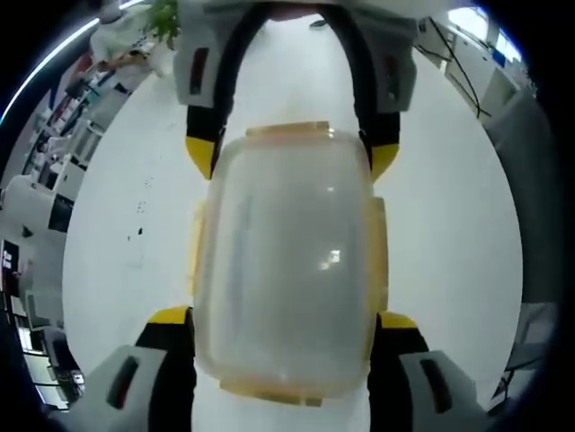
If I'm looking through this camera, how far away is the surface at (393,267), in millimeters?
I'd say 149 mm.
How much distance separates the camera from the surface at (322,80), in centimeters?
Estimated at 24.0 cm.
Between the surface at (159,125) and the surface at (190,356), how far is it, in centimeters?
It comes to 42.8 cm.
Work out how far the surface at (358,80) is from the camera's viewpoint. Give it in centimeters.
Close to 7.5 cm.
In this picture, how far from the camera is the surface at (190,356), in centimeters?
Roughly 6.2 cm from the viewpoint.
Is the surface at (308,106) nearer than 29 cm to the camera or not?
yes
